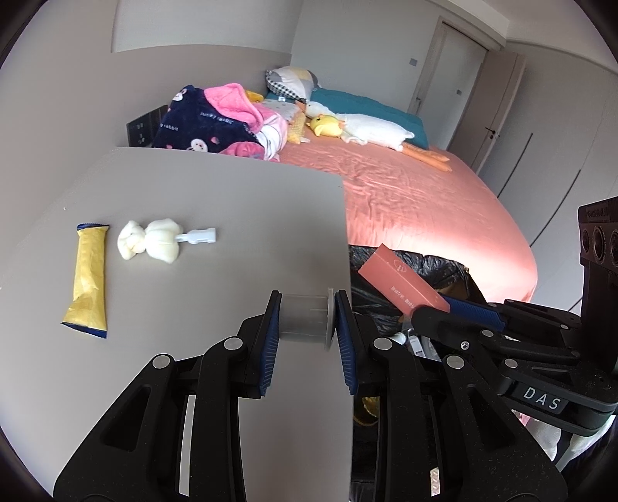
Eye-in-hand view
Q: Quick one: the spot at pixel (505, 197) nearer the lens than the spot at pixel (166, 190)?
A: no
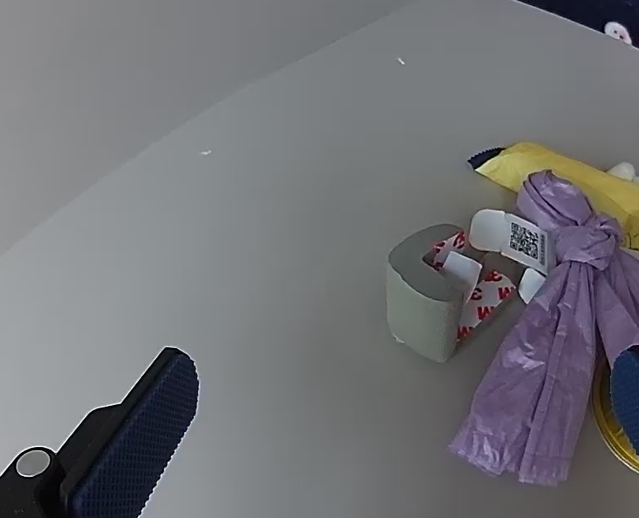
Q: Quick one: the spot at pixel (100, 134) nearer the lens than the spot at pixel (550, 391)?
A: no
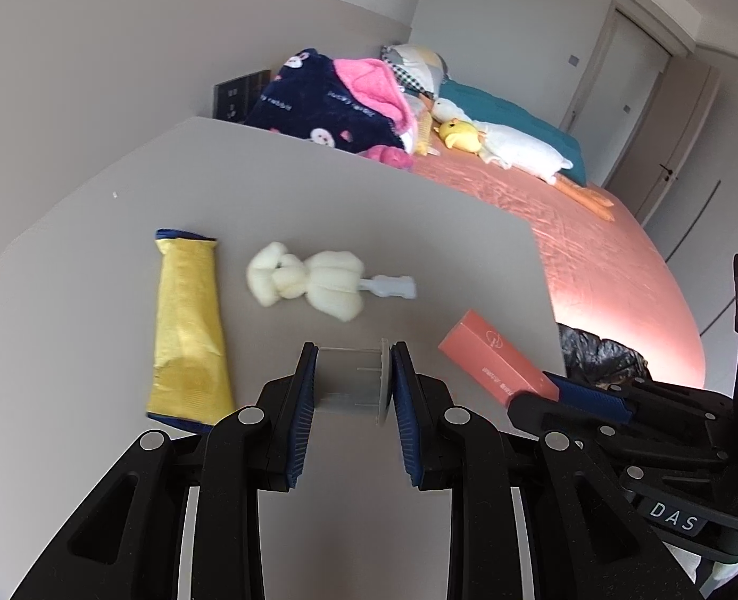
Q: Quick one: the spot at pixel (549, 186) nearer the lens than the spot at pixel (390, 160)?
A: no
